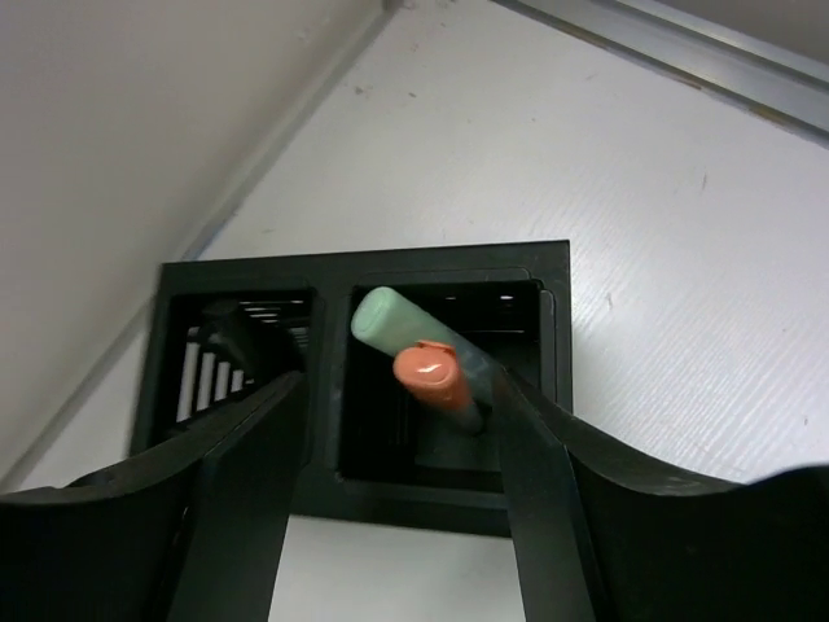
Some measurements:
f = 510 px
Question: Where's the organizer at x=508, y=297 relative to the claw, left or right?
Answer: right

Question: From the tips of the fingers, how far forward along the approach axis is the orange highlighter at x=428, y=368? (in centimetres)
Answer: 1.9

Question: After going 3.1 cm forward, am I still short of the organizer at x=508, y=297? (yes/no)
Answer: yes

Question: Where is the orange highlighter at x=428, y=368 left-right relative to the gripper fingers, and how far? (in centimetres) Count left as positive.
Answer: -0.9

